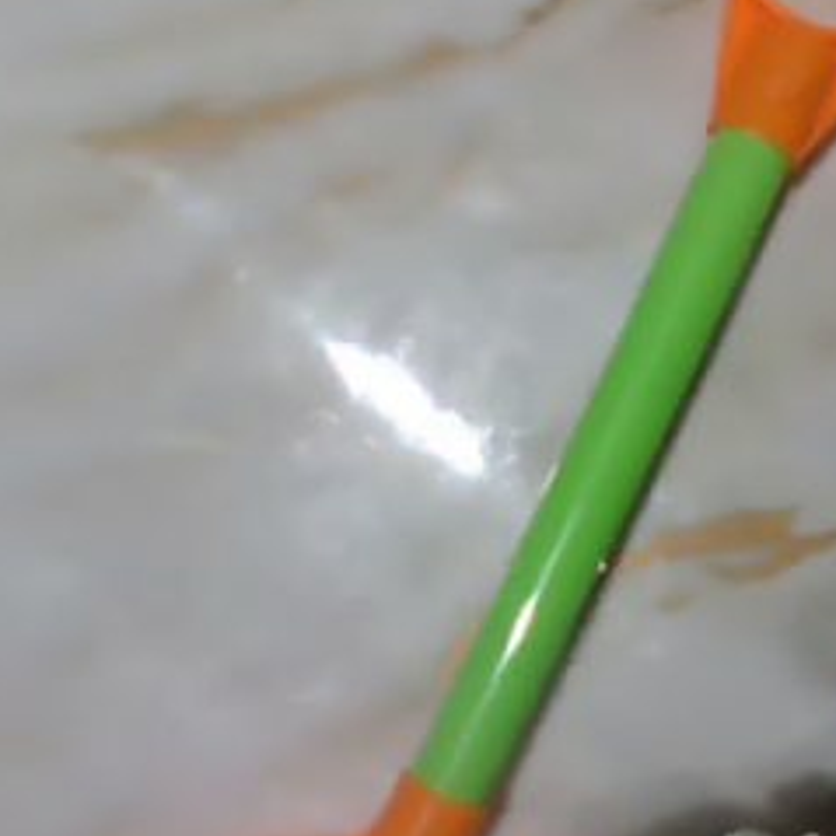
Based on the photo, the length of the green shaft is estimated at 6.5in.
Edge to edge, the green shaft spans 0.8in.
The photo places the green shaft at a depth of 14.3in.
